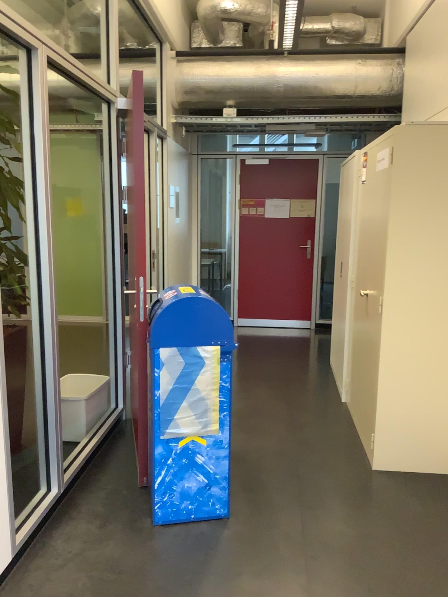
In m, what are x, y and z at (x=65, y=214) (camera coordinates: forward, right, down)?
(3.08, -0.98, -0.48)

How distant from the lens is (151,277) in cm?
462

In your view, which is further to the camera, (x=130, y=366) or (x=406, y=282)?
(x=130, y=366)

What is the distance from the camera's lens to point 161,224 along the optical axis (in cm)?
469

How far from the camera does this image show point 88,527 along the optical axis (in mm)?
2264

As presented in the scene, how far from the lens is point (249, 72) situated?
464cm

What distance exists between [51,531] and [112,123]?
2314 millimetres

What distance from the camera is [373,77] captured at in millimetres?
4543

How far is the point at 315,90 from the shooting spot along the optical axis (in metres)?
4.64

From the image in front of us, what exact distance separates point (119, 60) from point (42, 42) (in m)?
1.60

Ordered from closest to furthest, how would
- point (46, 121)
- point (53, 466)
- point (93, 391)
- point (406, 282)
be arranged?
point (46, 121)
point (53, 466)
point (406, 282)
point (93, 391)

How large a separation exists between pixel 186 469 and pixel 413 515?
1.12 meters

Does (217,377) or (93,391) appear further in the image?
(93,391)

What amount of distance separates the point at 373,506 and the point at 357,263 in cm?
156

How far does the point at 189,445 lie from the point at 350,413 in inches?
59.6

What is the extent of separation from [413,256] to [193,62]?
313cm

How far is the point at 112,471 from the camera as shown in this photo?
275cm

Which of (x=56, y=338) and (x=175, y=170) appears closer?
(x=56, y=338)

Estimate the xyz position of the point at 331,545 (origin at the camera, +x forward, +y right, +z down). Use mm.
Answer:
(2174, 474, 1111)

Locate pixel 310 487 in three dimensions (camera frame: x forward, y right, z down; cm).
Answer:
(262, 46, 103)

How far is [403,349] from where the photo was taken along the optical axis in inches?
107

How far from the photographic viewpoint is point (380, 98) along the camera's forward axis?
468 cm

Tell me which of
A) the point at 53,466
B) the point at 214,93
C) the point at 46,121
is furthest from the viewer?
the point at 214,93
